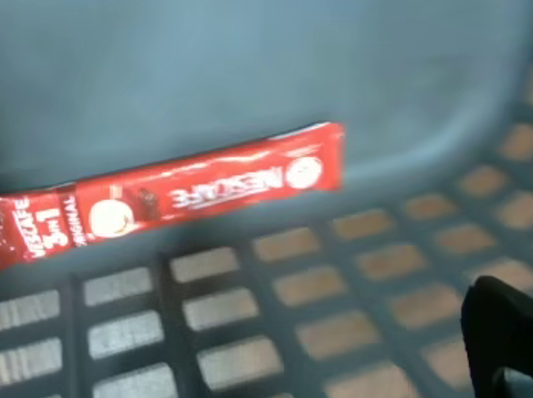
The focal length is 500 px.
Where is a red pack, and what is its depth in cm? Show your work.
Location: (32, 223)
Opposite edges: (152, 164), (166, 224)
Span in the image = sqrt((166 - 152)^2 + (224 - 164)^2) = 62 px
Physical span: about 2.6 cm
Distance from the camera = focal length * physical span / span in the image = 500 * 2.6 / 62 = 21.0 cm
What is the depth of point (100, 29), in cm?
18.1
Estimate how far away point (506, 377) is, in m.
0.08
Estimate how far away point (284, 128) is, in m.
0.21
